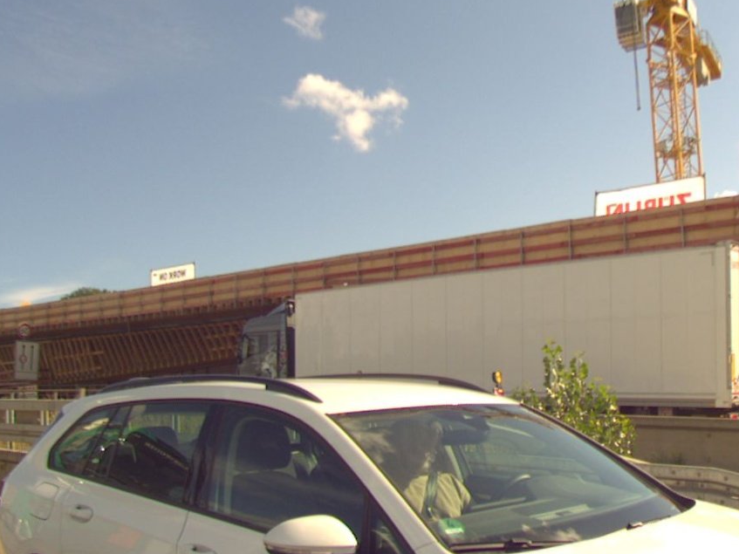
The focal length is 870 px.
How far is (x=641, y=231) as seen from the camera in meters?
25.0

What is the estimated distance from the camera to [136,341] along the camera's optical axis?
45.9 m

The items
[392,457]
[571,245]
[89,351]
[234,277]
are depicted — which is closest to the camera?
[392,457]

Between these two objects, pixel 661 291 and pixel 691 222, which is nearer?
pixel 661 291

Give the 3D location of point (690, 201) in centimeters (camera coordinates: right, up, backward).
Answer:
(901, 207, -2409)

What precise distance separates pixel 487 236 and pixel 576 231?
3.38 metres

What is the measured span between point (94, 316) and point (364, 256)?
1880 centimetres

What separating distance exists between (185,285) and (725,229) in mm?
24605

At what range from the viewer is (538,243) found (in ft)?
89.6

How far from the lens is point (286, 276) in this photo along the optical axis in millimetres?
35423

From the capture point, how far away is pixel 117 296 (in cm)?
4388

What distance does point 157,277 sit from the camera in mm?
41713

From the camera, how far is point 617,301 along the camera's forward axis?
18.8 meters

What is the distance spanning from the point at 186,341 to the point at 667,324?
29.4 metres

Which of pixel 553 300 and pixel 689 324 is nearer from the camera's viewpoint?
pixel 689 324

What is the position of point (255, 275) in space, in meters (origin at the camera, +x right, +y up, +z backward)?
(-4.72, 0.01, -36.91)

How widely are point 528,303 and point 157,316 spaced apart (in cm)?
2482

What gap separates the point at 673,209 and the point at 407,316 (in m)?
8.17

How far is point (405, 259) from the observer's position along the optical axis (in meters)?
31.2

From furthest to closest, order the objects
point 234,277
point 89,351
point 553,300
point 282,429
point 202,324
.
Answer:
point 89,351 → point 202,324 → point 234,277 → point 553,300 → point 282,429

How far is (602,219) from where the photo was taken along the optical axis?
25.9 m

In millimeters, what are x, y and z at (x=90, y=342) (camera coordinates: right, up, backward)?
(-15348, -3568, -49105)

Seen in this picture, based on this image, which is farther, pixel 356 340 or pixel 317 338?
pixel 317 338
